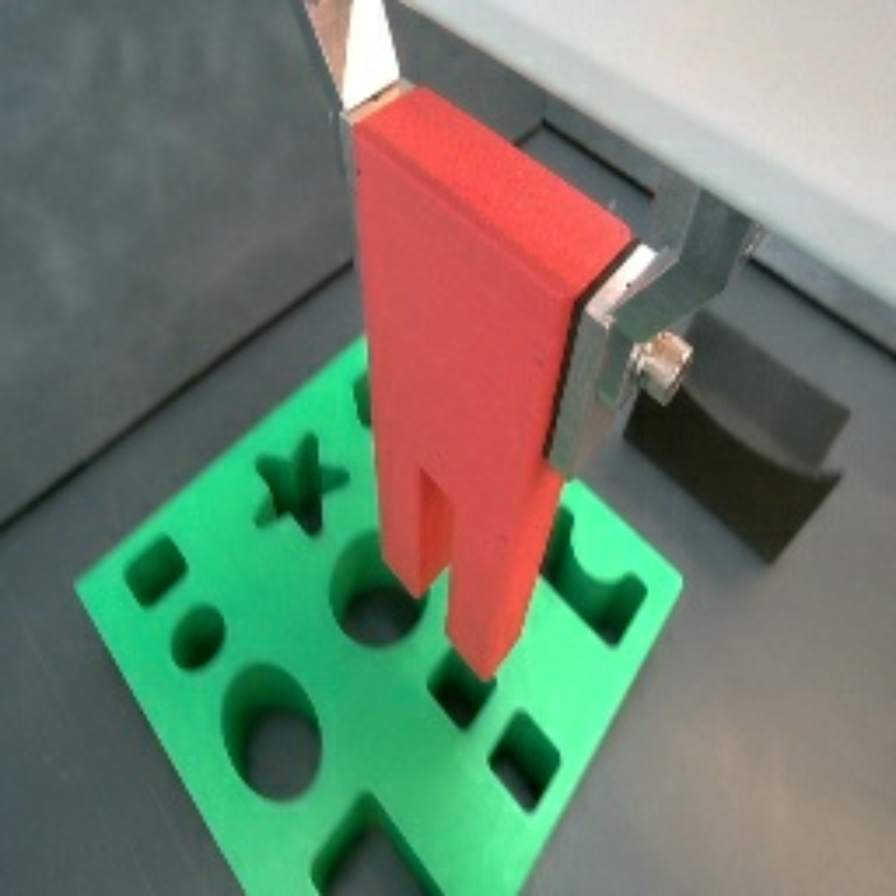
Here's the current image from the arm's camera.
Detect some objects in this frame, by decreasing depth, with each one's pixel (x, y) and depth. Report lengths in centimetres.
- black curved block: [747, 435]; 41.1 cm
- green shape sorting board: [309, 708]; 26.8 cm

